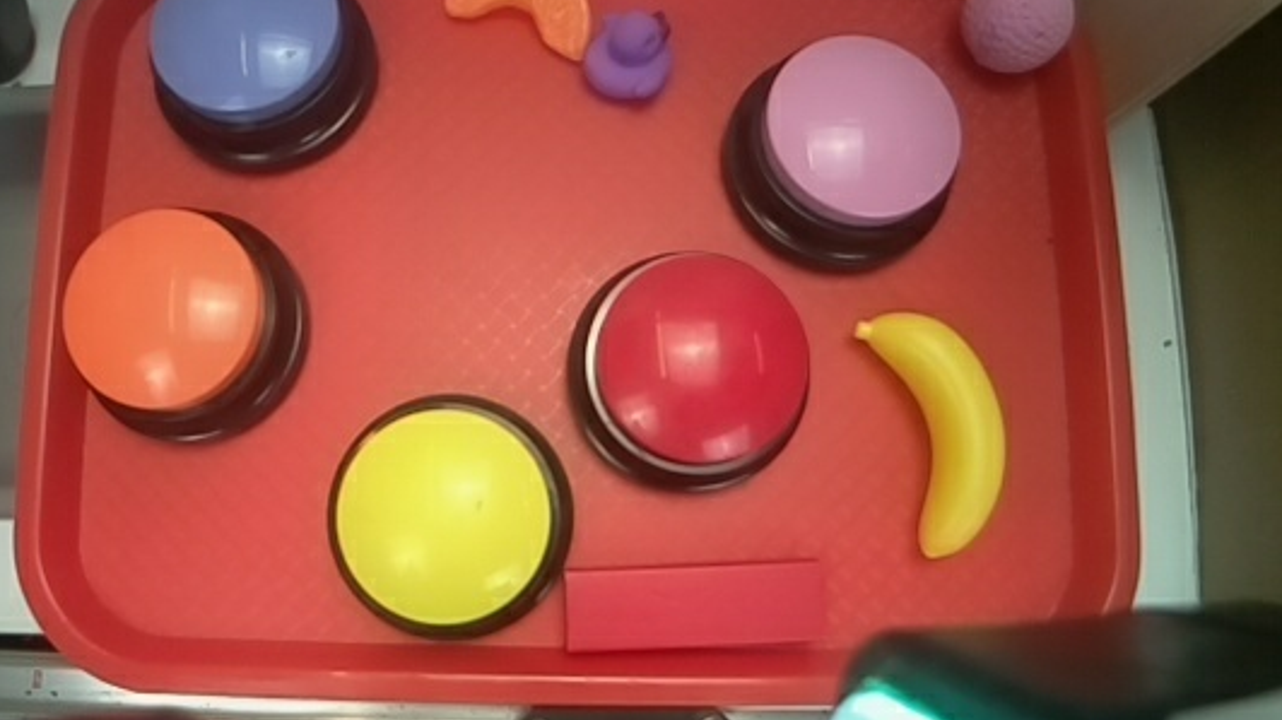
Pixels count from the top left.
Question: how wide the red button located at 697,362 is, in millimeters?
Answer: 79 millimeters

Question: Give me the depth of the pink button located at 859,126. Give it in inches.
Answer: 10.6 inches

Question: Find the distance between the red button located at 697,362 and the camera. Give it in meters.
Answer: 0.265 meters

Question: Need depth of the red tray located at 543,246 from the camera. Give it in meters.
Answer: 0.300 meters

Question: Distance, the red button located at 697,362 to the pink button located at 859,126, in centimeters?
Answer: 10.2 centimeters

